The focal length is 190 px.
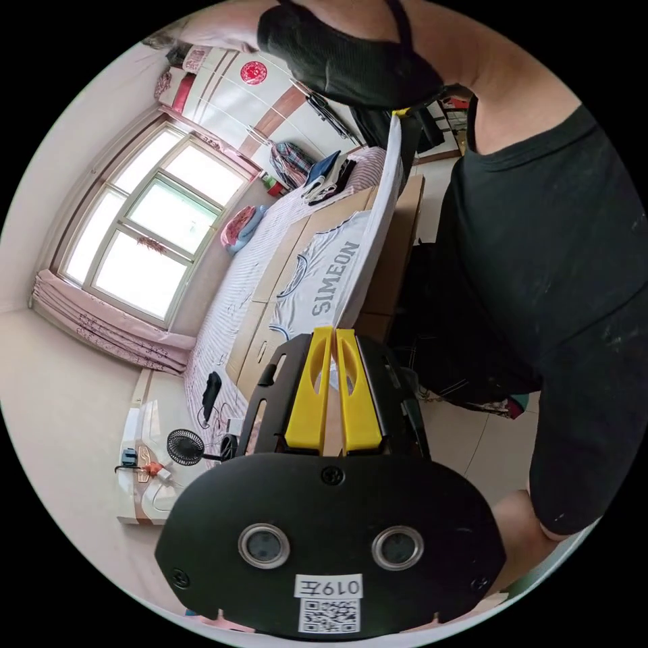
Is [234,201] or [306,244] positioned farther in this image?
[234,201]

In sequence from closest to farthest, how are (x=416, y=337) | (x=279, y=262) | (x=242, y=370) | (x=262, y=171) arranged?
(x=416, y=337)
(x=242, y=370)
(x=279, y=262)
(x=262, y=171)

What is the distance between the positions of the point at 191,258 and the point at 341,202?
9.958 ft

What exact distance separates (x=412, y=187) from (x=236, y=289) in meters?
1.953

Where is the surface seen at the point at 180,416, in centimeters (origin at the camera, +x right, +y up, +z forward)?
(-153.3, -92.1, 149.1)

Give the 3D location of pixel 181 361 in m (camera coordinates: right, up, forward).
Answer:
(-2.289, -0.516, 2.419)

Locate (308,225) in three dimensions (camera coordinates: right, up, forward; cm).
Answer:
(-14.5, 76.7, 129.6)

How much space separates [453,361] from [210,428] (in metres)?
1.620

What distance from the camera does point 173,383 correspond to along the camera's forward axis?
204.9 centimetres

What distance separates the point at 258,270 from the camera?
1.730 meters

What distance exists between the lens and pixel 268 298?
1248mm

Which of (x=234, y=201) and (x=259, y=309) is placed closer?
(x=259, y=309)

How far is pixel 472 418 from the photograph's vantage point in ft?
2.329

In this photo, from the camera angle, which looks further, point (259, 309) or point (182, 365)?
point (182, 365)

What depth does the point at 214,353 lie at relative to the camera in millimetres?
1764

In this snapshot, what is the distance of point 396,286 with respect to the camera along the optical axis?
609mm

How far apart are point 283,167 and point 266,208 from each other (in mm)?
737

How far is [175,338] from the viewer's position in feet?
7.683

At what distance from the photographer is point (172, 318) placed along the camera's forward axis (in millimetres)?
2455

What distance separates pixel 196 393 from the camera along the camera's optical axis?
1.738 meters

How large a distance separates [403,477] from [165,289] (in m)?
3.855

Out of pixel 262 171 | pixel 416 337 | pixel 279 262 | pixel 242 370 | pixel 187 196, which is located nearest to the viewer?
pixel 416 337

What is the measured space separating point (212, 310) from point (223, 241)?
1.125m
